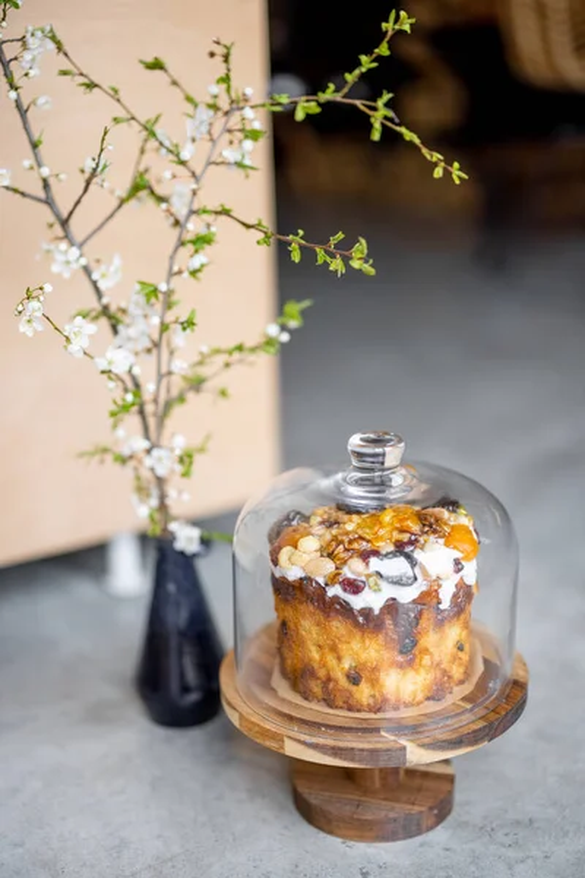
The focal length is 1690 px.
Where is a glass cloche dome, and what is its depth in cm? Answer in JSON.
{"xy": [375, 596], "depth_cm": 127.2}
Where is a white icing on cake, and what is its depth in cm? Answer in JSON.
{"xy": [399, 571], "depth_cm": 127.0}
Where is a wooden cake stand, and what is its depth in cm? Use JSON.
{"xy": [370, 748], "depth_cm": 125.0}
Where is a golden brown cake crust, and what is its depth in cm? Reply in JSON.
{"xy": [363, 632], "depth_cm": 128.3}
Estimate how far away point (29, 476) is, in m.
1.69
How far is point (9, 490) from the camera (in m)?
1.68
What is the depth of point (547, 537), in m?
1.93
